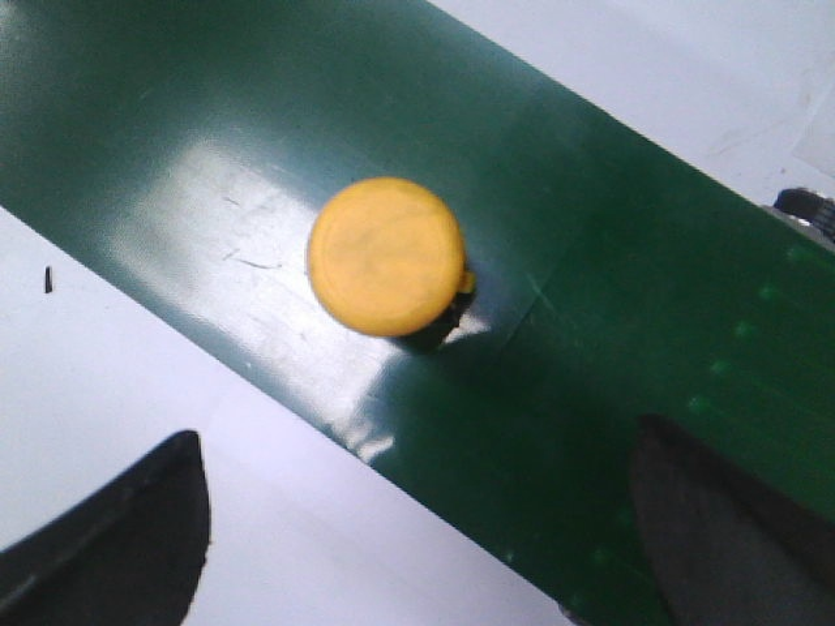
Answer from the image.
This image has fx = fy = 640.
what depth is the yellow button at
(a) 278 millimeters
(b) 133 millimeters
b
Exceeds 60 millimeters in width: the yellow button?
(a) Yes
(b) No
b
